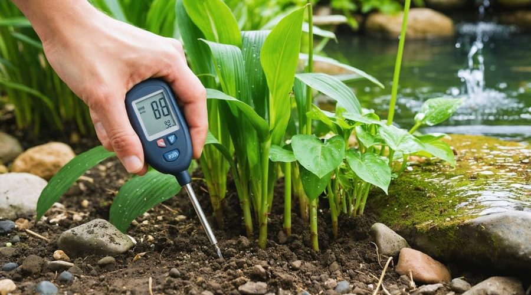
Looking at the broad green leaf at (x=343, y=66) and the metal probe at (x=202, y=218), what sits nearer the lens is the metal probe.
From one end to the other, the stone at (x=416, y=24) is roughly 21.3cm.
The estimated width of the metal probe at (x=202, y=218) is 0.5cm.
The longest measurement of the digital moisture meter at (x=164, y=137) is around 13.3cm.
When the pebble at (x=94, y=239) and the stone at (x=416, y=24) are compared by camera distance, the farther is the stone.
